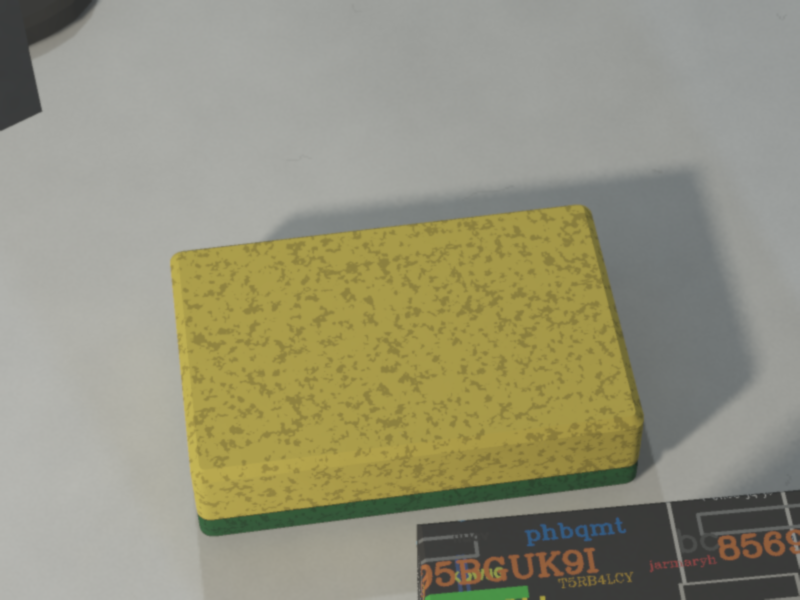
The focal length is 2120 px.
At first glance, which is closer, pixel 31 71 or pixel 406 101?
pixel 31 71

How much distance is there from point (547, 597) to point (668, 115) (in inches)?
8.05

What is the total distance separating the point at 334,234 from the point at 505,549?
13.4 cm

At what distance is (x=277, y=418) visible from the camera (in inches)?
17.56

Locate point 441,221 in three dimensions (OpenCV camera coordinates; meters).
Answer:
(0.009, -0.018, 0.478)

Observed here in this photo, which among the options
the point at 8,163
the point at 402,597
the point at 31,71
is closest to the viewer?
the point at 31,71

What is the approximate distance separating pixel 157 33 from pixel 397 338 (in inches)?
5.30

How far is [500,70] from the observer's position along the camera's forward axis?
540mm

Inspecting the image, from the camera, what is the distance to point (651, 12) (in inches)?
21.72

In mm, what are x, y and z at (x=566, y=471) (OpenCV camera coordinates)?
(36, 37, 455)

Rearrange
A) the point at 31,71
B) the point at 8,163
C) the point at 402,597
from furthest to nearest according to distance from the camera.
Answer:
the point at 8,163 → the point at 402,597 → the point at 31,71

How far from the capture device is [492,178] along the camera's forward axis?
0.518 m

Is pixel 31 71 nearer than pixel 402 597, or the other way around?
pixel 31 71

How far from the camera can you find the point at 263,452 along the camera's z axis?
17.36 inches

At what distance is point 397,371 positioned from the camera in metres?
0.453

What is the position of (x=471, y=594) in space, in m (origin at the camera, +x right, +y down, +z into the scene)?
(0.012, 0.049, 0.354)

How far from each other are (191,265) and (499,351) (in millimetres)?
72

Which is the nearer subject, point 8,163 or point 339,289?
point 339,289

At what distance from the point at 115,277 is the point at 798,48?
0.604 feet

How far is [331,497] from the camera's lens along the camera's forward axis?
450 mm

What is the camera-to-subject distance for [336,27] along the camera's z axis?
55.0 centimetres

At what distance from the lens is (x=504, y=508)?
460 millimetres
